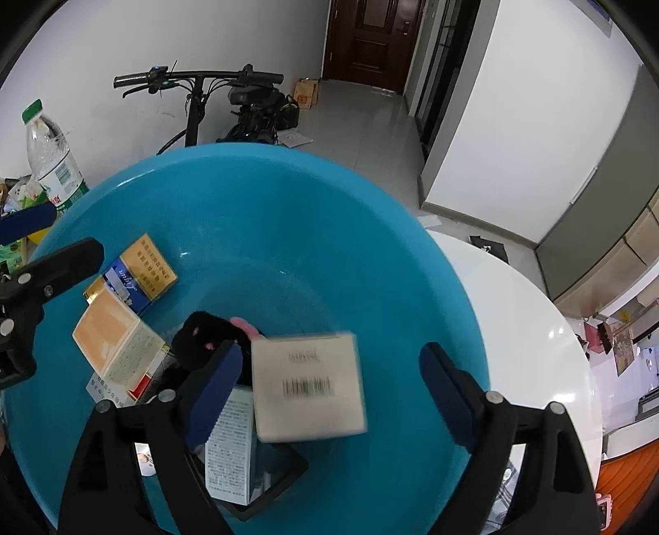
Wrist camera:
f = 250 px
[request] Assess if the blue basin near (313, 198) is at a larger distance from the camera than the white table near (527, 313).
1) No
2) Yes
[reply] 1
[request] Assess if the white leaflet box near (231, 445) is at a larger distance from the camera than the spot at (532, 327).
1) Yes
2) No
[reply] 2
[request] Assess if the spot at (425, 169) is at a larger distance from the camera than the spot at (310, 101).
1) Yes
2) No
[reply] 2
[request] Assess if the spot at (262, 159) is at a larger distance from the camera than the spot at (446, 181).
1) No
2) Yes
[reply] 1
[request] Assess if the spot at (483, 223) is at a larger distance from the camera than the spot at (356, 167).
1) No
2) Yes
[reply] 1
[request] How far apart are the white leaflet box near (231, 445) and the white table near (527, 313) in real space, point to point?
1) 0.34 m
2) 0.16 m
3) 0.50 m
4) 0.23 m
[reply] 1
